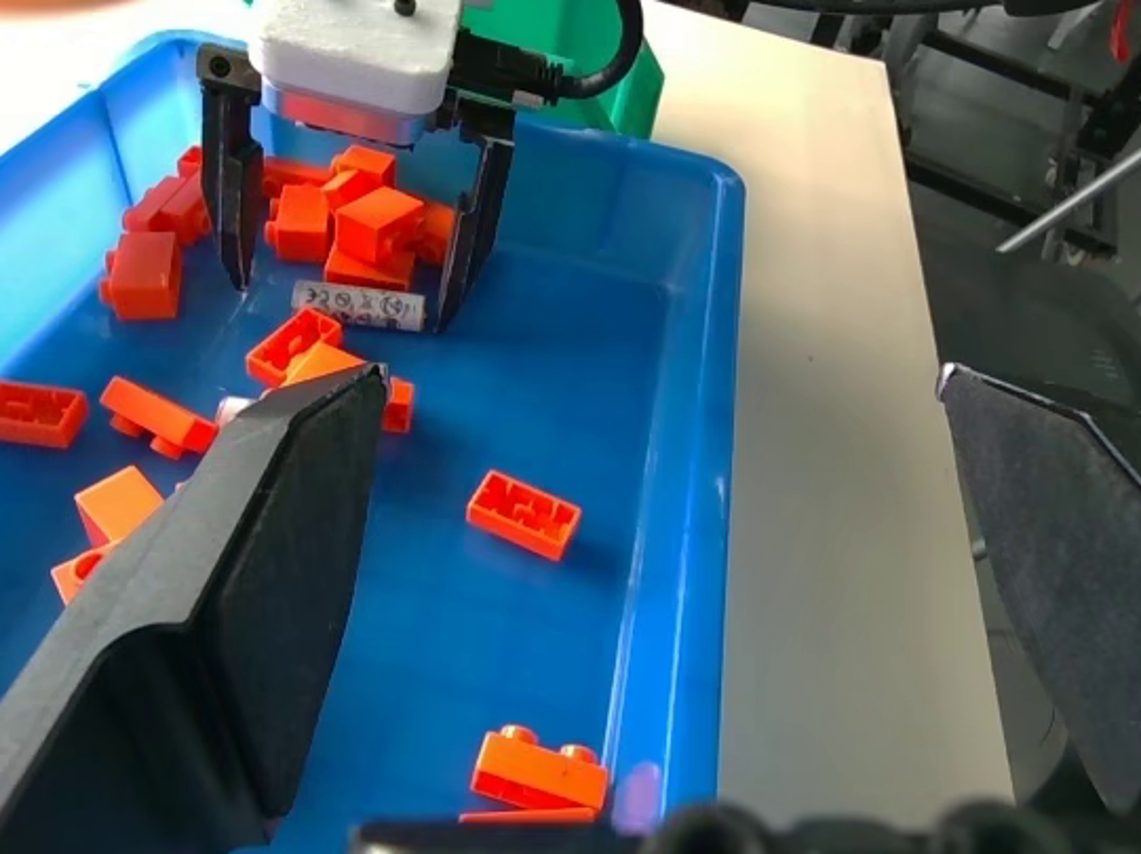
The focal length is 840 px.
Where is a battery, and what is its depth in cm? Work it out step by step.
Location: (357, 302)
Edge pixels: (294, 297), (424, 314)
Apparent span = √((424 - 294)² + (314 - 297)²) = 131 px
Real span ≈ 4.5 cm
Distance from the camera = focal length · real span / apparent span = 840 · 4.5 / 131 = 28.9 cm
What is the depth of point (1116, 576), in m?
0.07
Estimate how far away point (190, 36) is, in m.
0.32
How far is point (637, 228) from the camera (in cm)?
34.0
